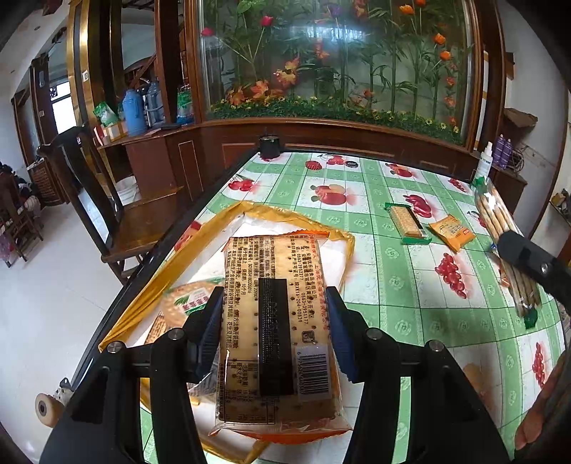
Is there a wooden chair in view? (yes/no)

Yes

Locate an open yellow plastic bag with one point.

<200, 242>

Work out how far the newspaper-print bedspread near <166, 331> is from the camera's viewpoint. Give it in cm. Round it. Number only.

Newspaper-print bedspread not visible

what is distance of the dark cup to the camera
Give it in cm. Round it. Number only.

58

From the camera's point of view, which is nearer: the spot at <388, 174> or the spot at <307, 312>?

spot at <307, 312>

